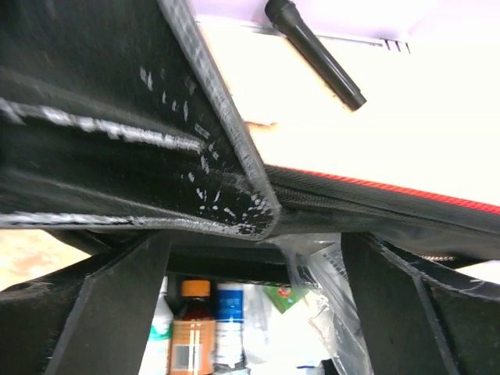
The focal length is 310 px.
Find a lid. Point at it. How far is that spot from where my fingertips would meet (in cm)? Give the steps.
Where the fingertips would meet: pixel (253, 229), depth ≈ 14.9 cm
Lid: pixel (193, 288), depth ≈ 31.5 cm
Ahead = object depth - fingertip depth = 31.5 - 14.9 = 16.6 cm
Right of the fingertips ≈ -6.3 cm
Down from the fingertips ≈ 8.1 cm
Distance = sqrt(ahead^2 + right^2 + down^2) = sqrt(16.6^2 + (-6.3)^2 + 8.1^2) = 19.5 cm
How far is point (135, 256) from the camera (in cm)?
11.1
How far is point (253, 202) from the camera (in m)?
0.084
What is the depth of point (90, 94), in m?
0.061
